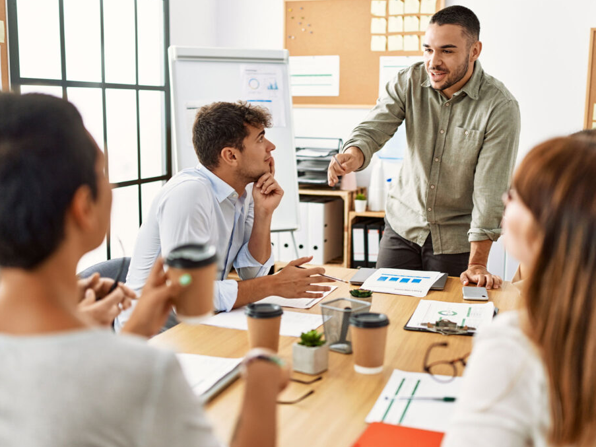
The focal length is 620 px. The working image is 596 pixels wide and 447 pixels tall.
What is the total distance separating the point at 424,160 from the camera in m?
2.70

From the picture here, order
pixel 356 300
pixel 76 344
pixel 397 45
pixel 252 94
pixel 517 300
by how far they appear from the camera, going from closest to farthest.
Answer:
pixel 76 344 → pixel 356 300 → pixel 517 300 → pixel 252 94 → pixel 397 45

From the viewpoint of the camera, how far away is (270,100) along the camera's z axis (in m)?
3.47

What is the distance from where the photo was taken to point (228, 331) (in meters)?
1.61

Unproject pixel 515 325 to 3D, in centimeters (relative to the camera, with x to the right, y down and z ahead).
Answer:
(30, 14, 85)

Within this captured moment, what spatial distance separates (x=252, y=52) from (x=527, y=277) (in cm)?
284

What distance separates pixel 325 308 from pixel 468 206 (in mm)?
1399

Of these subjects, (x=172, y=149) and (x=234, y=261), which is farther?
(x=172, y=149)

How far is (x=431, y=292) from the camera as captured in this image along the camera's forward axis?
202 centimetres

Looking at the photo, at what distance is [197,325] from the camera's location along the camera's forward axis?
65.8 inches

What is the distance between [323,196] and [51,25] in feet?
6.44

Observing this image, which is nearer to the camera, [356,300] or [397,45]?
[356,300]

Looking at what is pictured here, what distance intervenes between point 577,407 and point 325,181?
10.5 feet

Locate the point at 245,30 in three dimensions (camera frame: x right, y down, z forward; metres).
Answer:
(-0.37, -1.38, 4.43)

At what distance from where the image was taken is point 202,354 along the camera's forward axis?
1434 mm

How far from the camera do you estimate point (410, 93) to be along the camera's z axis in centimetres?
274

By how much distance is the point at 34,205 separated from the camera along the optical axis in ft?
2.35

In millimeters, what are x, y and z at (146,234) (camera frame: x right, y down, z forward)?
(-488, 36, 2016)

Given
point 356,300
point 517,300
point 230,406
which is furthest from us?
point 517,300

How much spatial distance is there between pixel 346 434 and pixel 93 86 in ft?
9.49

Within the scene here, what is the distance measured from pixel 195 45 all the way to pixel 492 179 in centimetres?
255

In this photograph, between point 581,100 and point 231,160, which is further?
point 581,100

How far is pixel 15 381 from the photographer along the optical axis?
0.67m
